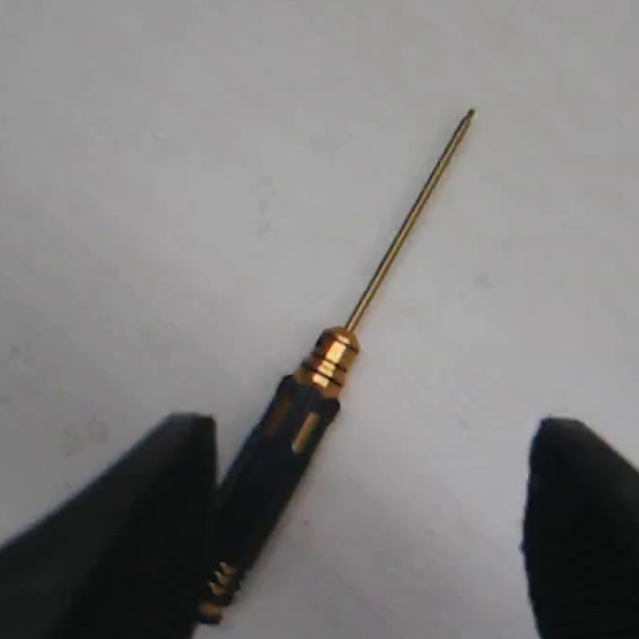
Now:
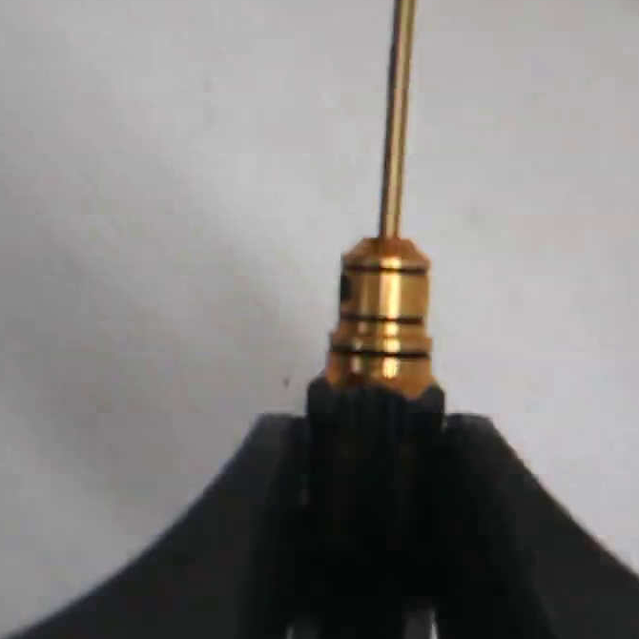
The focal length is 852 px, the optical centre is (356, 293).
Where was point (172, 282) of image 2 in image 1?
[253, 378]
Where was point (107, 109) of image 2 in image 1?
[204, 262]
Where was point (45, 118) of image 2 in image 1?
[163, 272]
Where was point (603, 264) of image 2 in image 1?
[569, 341]
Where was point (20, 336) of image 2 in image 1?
[149, 424]
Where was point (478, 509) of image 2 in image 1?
on the gripper
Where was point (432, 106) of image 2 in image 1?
[427, 239]
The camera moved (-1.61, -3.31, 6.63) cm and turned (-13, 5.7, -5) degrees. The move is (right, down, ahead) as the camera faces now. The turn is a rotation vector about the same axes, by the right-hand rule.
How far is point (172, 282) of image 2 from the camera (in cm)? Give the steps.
Same point in image 1: (253, 378)
Lens distortion: small
Corrected for the turn = (253, 378) rotated by (13, -5.7, 5) degrees = (166, 170)
Parallax in y = 170 - 282 = -112 px
Pixels from centre = 170 - 293 = -123 px
Depth = (focal length · move down - pixels from centre · move ahead) / parallax = (852 · (-3.31) - (-123) · 6.63) / (-112) = (-2820.12 - (-815.49)) / (-112) = -2004.63 / (-112) = 17.9 cm
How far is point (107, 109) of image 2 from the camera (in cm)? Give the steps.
Same point in image 1: (204, 262)
Lens distortion: small
Corrected for the turn = (204, 262) rotated by (13, -5.7, 5) degrees = (119, 42)
Parallax in y = 42 - 109 = -67 px
Pixels from centre = 42 - 293 = -251 px
Depth = (focal length · move down - pixels from centre · move ahead) / parallax = (852 · (-3.31) - (-251) · 6.63) / (-67) = (-2820.12 - (-1664.13)) / (-67) = -1155.99 / (-67) = 17.3 cm
